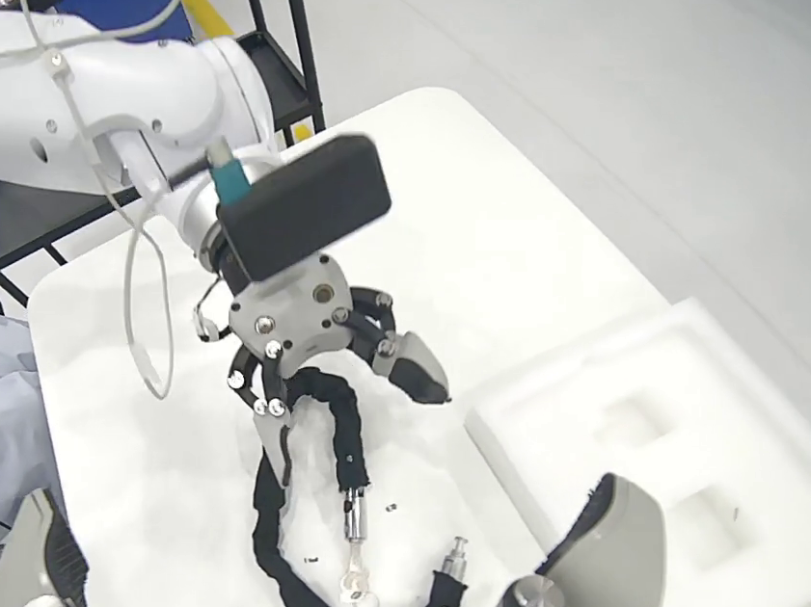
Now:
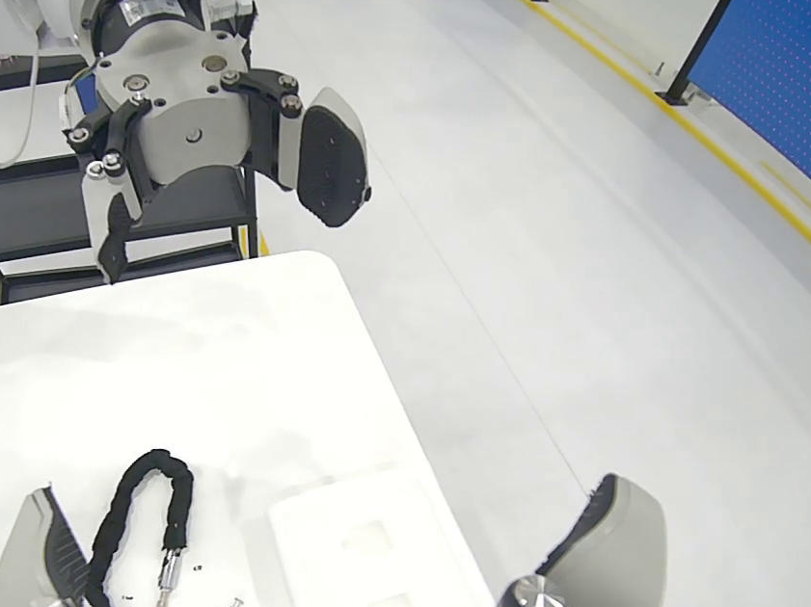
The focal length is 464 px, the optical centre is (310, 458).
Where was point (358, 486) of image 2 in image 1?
[594, 353]
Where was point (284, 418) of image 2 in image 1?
[452, 296]
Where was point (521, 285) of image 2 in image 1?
[643, 118]
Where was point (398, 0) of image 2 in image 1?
out of view
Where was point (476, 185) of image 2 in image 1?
[555, 18]
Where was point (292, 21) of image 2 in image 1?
out of view
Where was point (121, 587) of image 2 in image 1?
[299, 547]
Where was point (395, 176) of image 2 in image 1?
[455, 36]
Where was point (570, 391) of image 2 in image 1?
[739, 230]
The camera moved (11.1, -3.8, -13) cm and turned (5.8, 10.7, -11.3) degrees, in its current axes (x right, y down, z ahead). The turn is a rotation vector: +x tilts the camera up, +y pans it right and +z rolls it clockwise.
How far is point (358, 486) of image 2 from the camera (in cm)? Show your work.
Match in image 1: (594, 353)
Lens distortion: too large to triangulate
Estimated depth ~ 53.5 cm
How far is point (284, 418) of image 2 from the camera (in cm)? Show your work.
Match in image 1: (452, 296)
Lens distortion: small
With the camera's turn undone = (452, 296) rotated by (-5.8, -10.7, 11.3) degrees = (382, 373)
Parallax in x = 382 - 284 = 98 px
Pixels from centre = 382 - 310 = 72 px
Depth = (focal length * move right - pixels from centre * move ahead) / parallax = (464 * 11.1 - 72 * (-13)) / 98 = (5150.4 - (-936)) / 98 = 6086.4 / 98 = 62.1 cm
